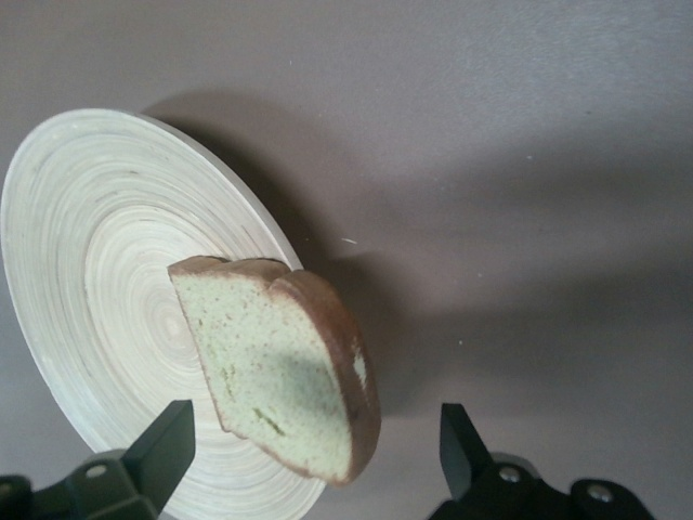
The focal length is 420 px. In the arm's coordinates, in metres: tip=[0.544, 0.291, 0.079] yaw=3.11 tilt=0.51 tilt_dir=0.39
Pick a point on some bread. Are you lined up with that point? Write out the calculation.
Bread: pixel (287, 368)
Going straight down, the gripper lands at: (339, 393)
Offset right in the image ≈ -0.031 m
Offset up in the image ≈ -0.002 m
Image right, in the arm's axes = (cos(yaw), sin(yaw)) = (cos(3.11), sin(3.11)) = (-1.000, 0.032)
Image up, in the arm's axes = (-sin(yaw), cos(yaw)) = (-0.032, -1.000)
Move = offset right * image right + offset up * image up = -0.031 * (-1.000, 0.032) + (-0.002) * (-0.032, -1.000) = (0.031, 0.001) m
Target = tip + move = (0.544, 0.291) + (0.031, 0.001) = (0.575, 0.292) m
Length of the move = sqrt(0.031^2 + 0.001^2) = 0.031 m
Lined up (within 0.02 m)? 0.031 >= 0.02, so no
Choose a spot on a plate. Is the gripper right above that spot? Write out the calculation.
Plate: pixel (114, 197)
Going straight down, the gripper lands at: (339, 393)
Offset right in the image ≈ -0.192 m
Offset up in the image ≈ 0.063 m
Image right, in the arm's axes = (cos(yaw), sin(yaw)) = (cos(3.11), sin(3.11)) = (-1.000, 0.032)
Image up, in the arm's axes = (-sin(yaw), cos(yaw)) = (-0.032, -1.000)
Move = offset right * image right + offset up * image up = -0.192 * (-1.000, 0.032) + 0.063 * (-0.032, -1.000) = (0.190, -0.069) m
Target = tip + move = (0.544, 0.291) + (0.190, -0.069) = (0.734, 0.222) m
Length of the move = sqrt(0.190^2 + (-0.069)^2) = 0.202 m
Lined up (within 0.02 m)? 0.202 >= 0.02, so no
